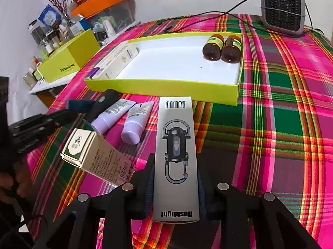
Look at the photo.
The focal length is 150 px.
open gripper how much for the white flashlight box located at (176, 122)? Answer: approximately 3.0 centimetres
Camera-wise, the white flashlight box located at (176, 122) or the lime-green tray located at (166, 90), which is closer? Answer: the white flashlight box
